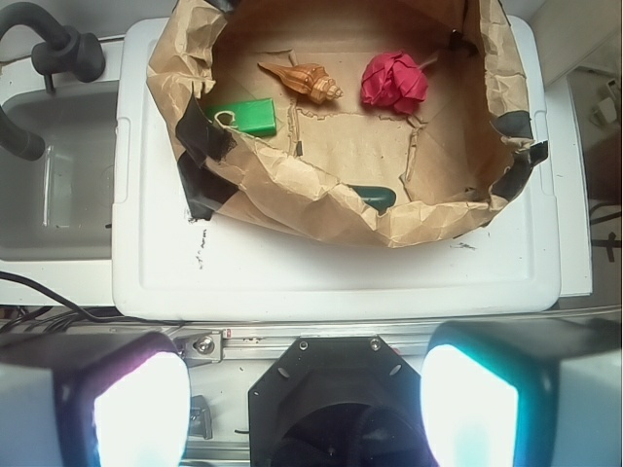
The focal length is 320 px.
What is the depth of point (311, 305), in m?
0.293
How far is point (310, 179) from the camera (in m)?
0.183
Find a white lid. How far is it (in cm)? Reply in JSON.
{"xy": [341, 277], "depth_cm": 29.3}
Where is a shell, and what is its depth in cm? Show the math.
Position in the image: (302, 80)
Edge pixels: (293, 91), (309, 63)
Size in the image = sqrt((309 - 293)**2 + (91 - 63)**2) = 32 px
Real size ~ 2.8 cm
Depth = focal length * real size / size in the image = 320 * 2.8 / 32 = 28.0 cm
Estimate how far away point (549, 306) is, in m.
0.289
